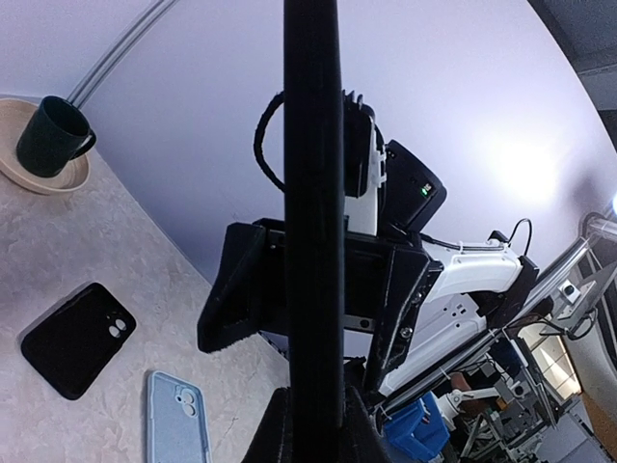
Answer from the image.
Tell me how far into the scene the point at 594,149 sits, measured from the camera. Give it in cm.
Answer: It's roughly 61.2 cm from the lens.
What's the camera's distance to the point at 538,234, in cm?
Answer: It's about 66.6 cm away.
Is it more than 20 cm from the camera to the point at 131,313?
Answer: yes
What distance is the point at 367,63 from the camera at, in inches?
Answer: 23.4 in or so.
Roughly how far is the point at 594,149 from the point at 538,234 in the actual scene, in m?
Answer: That's roughly 0.272 m.
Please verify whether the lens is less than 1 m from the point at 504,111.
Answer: yes
